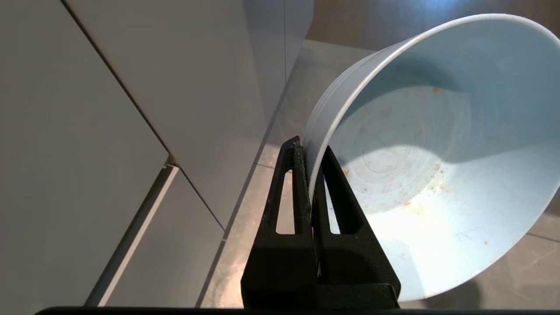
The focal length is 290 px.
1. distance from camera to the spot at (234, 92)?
That's 50.4 cm.
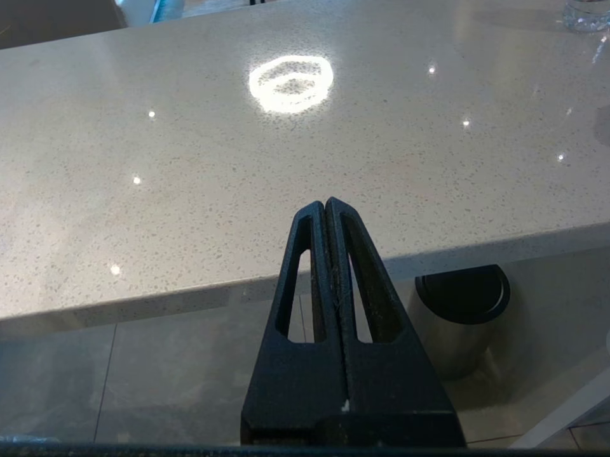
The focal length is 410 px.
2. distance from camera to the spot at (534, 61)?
That's 52.0 cm.
